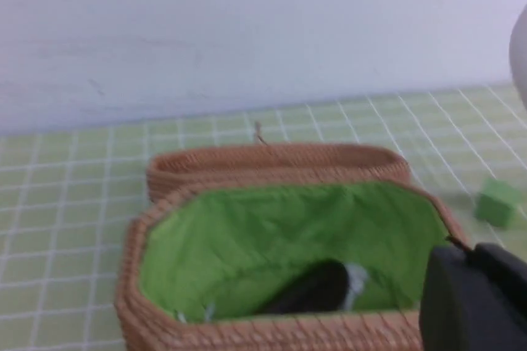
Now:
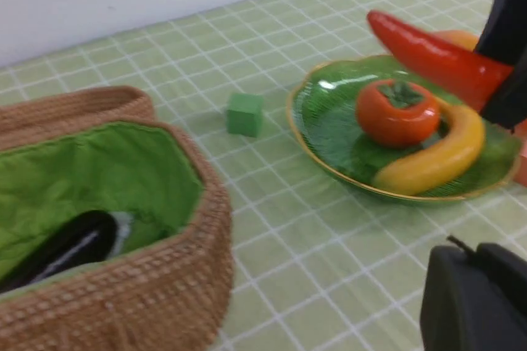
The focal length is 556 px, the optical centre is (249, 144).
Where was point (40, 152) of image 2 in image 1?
[308, 193]
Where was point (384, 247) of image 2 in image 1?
out of view
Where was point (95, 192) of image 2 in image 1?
[344, 242]
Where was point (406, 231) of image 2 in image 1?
out of view
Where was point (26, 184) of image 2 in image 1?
[288, 219]
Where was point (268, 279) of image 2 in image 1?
out of view
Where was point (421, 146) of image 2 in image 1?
out of view
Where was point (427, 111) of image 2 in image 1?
out of view
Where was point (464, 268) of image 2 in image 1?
on the gripper
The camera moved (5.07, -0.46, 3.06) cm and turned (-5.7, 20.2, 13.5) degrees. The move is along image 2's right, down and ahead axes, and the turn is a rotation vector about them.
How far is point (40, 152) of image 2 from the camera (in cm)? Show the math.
Match in image 1: (308, 193)
Lens distortion: small
Without the rotation = (308, 193) rotated by (5.7, -20.2, -13.5) degrees = (114, 146)
Shift in x = 114 − 40 = 74 px
Pixels from centre = 114 − 249 = -135 px
Depth = (focal length × move right − pixels from centre × move ahead) / shift = (556 × 5.07 − (-135) × 3.06) / 74 = (2818.92 − (-413.1)) / 74 = 3232.02 / 74 = 43.7 cm
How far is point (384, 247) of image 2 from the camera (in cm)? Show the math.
Match in image 1: out of view, so can't triangulate
Estimated depth ≈ 53.5 cm
